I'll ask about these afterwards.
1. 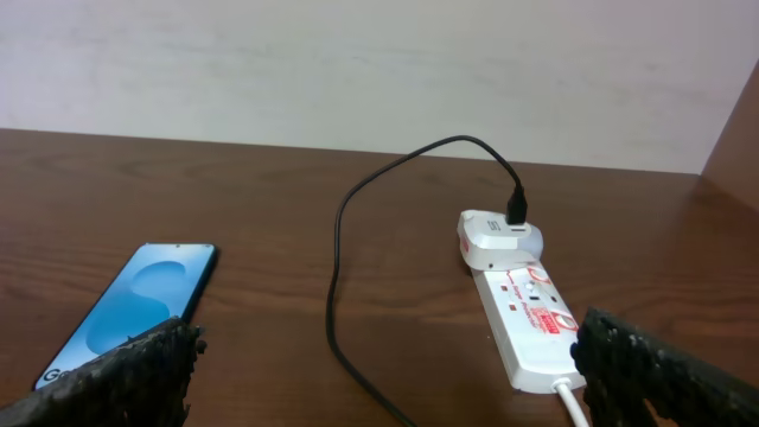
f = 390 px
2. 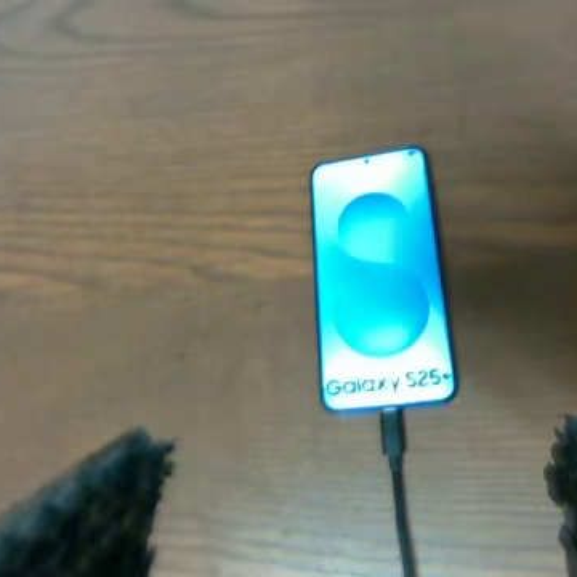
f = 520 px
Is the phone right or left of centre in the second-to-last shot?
left
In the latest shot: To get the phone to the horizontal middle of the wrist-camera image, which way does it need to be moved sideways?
left
